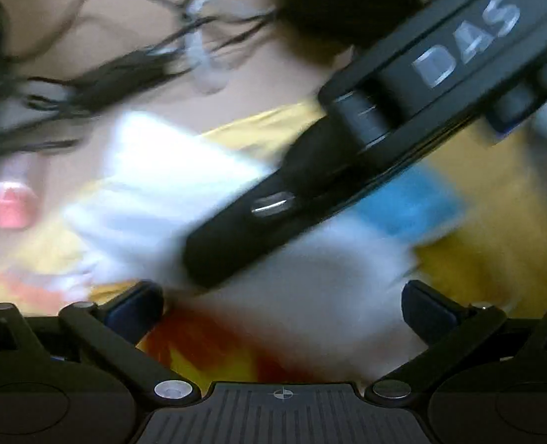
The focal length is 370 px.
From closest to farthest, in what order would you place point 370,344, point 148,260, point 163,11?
point 370,344
point 148,260
point 163,11

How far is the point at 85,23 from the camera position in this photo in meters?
0.348

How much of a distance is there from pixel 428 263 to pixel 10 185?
31.1 centimetres

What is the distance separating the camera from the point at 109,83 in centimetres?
33.5

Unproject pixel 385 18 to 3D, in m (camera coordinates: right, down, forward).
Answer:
(0.108, -0.195, 0.307)

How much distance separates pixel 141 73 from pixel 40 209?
18.7 centimetres

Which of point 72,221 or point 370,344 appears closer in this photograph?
point 370,344

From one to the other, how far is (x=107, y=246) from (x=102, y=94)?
0.618 ft

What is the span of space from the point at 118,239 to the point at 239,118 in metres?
0.171

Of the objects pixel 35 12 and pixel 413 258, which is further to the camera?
pixel 35 12

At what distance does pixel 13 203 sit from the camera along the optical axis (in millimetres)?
228

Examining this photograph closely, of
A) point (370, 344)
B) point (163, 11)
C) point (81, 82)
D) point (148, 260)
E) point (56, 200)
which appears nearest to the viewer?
point (370, 344)

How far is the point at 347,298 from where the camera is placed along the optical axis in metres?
0.217

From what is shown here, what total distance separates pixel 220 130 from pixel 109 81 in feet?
0.446

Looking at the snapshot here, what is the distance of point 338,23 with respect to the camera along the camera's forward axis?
0.326 m

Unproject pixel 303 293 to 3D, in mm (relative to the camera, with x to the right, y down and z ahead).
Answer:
(18, 43, 219)

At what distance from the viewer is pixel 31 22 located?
30.4 cm

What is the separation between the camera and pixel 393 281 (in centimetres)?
22.4

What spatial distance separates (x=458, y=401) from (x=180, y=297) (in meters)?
0.180

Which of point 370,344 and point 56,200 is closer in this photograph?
point 370,344

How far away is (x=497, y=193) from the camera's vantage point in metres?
0.278

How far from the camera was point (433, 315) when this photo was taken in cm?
11.2

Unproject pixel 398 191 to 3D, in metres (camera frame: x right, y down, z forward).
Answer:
(0.076, -0.018, 0.218)
